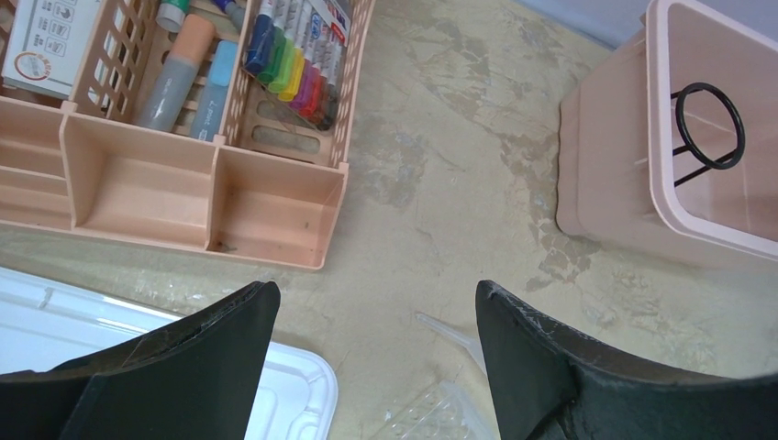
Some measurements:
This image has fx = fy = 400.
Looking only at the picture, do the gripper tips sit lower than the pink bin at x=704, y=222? Yes
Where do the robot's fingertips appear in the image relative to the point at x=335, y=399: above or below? Above
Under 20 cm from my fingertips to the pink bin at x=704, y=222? No
